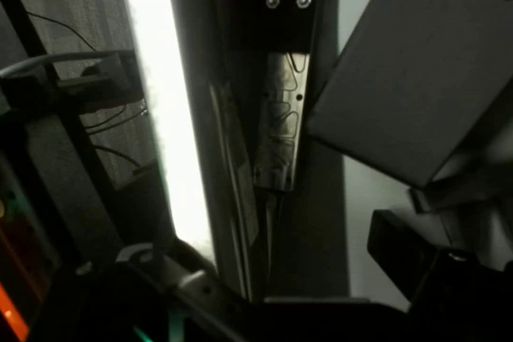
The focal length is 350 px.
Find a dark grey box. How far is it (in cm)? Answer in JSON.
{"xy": [408, 90], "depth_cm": 10.8}
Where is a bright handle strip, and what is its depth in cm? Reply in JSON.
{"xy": [175, 123], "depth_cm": 11.7}
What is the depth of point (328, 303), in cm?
9.5
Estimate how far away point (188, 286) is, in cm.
9.2
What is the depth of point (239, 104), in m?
0.166
